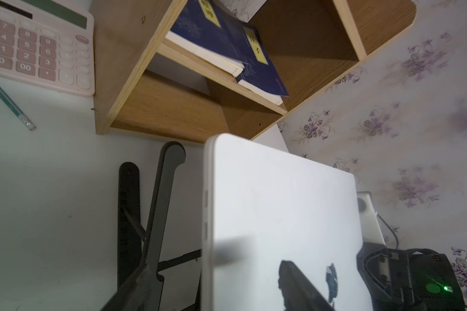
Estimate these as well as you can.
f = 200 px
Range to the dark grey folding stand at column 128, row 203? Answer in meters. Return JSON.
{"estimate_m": 0.289}

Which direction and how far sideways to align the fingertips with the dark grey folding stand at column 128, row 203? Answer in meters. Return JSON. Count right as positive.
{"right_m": -0.128}

